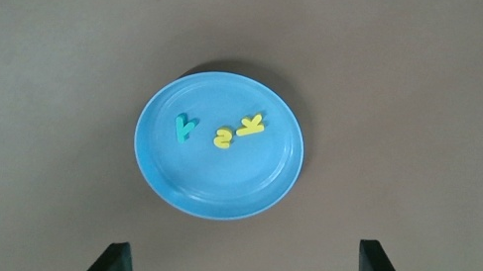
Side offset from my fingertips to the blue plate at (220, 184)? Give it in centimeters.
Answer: left: 5.6 cm
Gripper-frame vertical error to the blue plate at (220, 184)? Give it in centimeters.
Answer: down: 7.1 cm
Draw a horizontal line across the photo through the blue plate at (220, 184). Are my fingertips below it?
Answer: yes
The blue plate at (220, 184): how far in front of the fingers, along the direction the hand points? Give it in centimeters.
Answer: 32.3 cm
